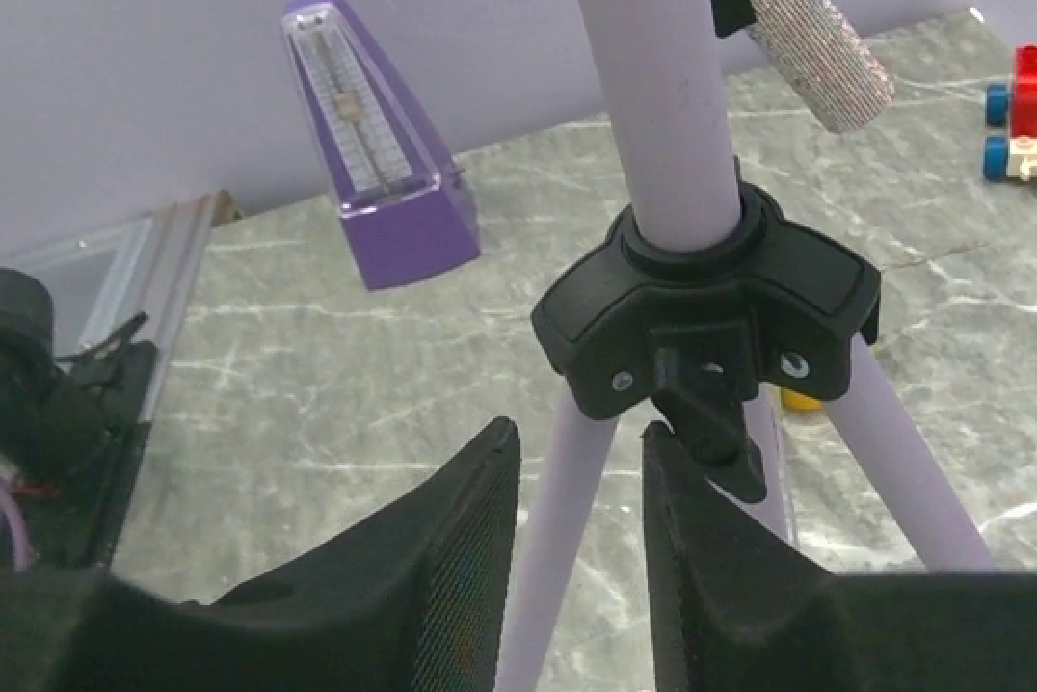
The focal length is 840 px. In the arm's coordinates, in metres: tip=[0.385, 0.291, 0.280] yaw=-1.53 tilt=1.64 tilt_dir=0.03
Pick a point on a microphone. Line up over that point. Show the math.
Microphone: pixel (771, 0)
Spot straight below the gripper: below the image
Offset right in the image ≈ 0.066 m
Offset up in the image ≈ 0.275 m
Image right, in the arm's axes = (cos(yaw), sin(yaw)) = (cos(-1.53), sin(-1.53)) = (0.041, -0.999)
Image up, in the arm's axes = (-sin(yaw), cos(yaw)) = (0.999, 0.041)
Move = offset right × image right + offset up × image up = 0.066 × (0.041, -0.999) + 0.275 × (0.999, 0.041) = (0.277, -0.055) m
New position = tip + move = (0.385, 0.291) + (0.277, -0.055) = (0.662, 0.236) m
Distance to move = √(0.277² + (-0.055)²) = 0.282 m
Lined up already (within 0.02 m)? 0.282 ≥ 0.02, so no
